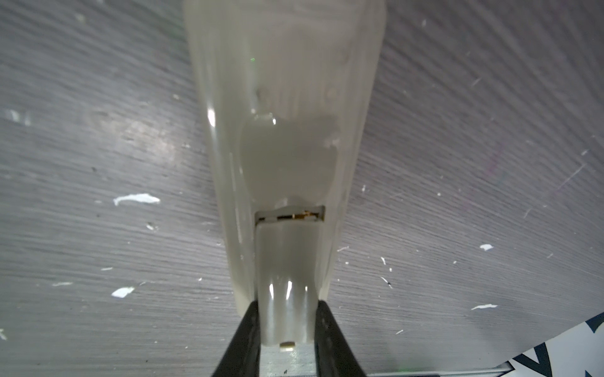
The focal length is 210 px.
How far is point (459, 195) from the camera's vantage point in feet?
0.374

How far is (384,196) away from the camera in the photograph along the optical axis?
10.5 cm

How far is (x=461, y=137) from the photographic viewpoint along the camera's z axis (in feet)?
0.306

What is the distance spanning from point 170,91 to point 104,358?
18.1cm

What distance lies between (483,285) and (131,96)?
26.6 centimetres

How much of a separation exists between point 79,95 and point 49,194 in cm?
4.0

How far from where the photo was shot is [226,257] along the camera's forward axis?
10.9cm

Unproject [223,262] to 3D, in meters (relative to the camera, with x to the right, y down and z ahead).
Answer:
(-0.034, 0.035, 0.111)

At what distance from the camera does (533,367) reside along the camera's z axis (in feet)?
1.296

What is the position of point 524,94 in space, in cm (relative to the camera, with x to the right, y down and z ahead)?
(9.7, -3.7, 8.7)

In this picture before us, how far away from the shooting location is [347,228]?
0.114 metres

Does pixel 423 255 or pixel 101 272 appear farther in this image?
pixel 423 255

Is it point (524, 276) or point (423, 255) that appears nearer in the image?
point (423, 255)

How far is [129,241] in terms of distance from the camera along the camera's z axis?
94 mm

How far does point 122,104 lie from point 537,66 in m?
0.148

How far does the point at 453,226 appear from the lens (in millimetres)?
129

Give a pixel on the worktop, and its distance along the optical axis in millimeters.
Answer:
(458, 131), 91 millimeters

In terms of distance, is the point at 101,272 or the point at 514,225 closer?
the point at 101,272
